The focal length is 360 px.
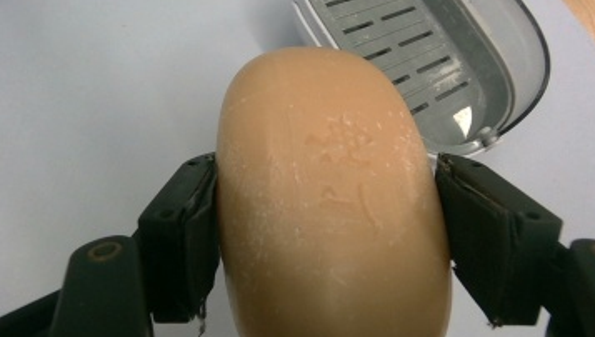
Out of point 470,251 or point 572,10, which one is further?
point 572,10

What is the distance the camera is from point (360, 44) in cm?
16.9

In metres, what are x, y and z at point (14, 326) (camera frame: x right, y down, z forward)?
(-0.046, 0.025, 0.059)

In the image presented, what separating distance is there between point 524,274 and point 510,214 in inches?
0.44

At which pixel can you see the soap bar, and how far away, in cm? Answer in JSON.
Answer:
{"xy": [330, 209], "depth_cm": 6.8}

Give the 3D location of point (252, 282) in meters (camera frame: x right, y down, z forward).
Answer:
(-0.009, 0.022, 0.071)

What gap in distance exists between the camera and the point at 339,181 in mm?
69

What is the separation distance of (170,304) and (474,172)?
7.1 cm

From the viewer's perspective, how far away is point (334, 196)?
0.068 m

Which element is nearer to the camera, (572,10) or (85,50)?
(85,50)

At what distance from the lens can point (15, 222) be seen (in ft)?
0.599

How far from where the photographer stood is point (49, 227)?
7.22 inches

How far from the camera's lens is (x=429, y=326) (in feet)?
0.245

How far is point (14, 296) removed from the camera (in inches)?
6.97

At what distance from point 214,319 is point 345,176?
143mm

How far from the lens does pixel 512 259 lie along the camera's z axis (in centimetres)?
6.6

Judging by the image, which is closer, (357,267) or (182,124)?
(357,267)
